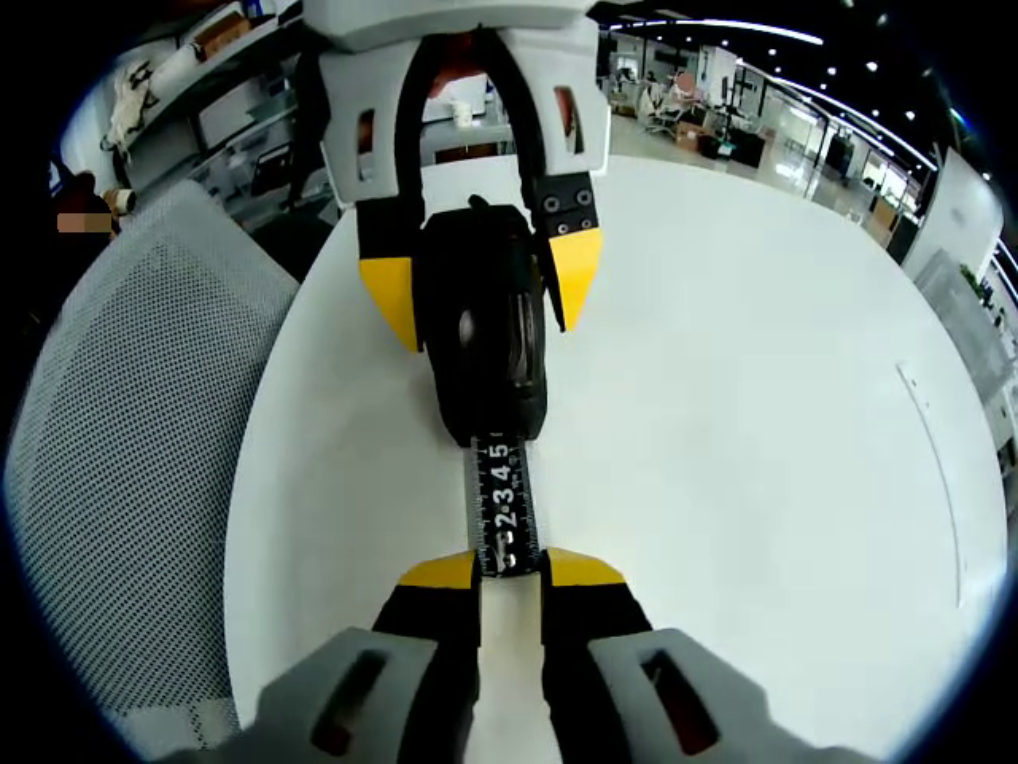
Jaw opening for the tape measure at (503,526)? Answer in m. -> Roughly 0.024 m.
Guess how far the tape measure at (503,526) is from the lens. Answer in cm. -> Roughly 12.0 cm.
